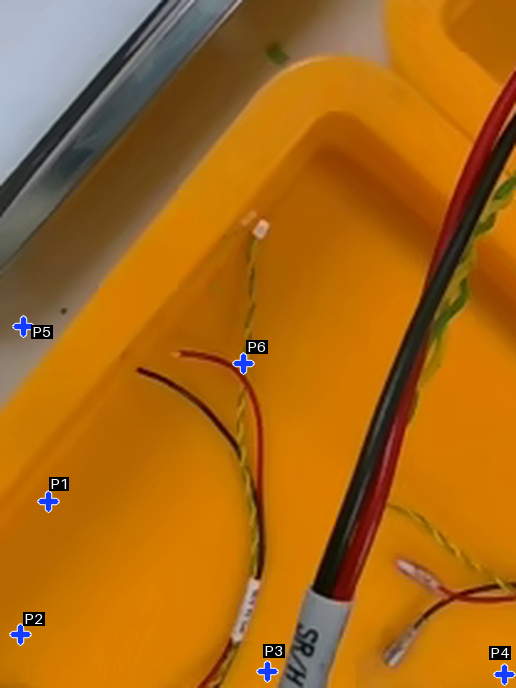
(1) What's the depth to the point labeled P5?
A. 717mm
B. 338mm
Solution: B
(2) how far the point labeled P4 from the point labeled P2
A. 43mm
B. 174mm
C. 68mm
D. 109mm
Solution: B
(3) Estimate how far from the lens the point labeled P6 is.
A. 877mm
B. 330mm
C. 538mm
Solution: B
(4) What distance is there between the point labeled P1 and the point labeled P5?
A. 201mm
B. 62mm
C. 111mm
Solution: B
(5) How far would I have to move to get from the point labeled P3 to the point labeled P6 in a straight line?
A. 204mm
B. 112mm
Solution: B
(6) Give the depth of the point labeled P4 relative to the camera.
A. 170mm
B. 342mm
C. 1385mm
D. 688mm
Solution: B
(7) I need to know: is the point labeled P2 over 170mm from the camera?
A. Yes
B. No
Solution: A
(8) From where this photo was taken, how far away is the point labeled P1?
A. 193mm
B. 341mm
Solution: B
